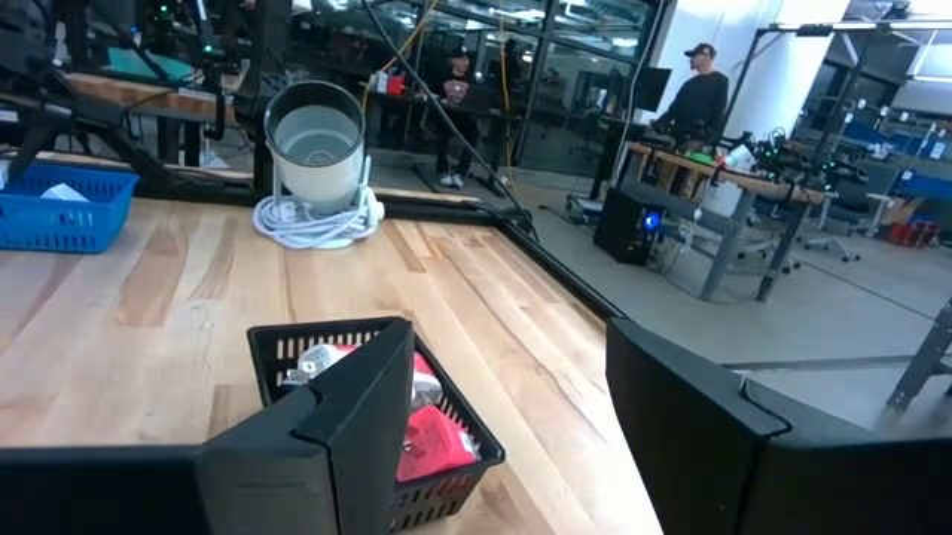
How far should you strafe to line up with the basket @ (432, 497)?
Roughly 0.033 m left.
What forward advance puts the fingertips level with the basket @ (432, 497)?
The basket @ (432, 497) is 0.099 m ahead.
up or down in the picture so the gripper points at the basket @ (432, 497)
Down.
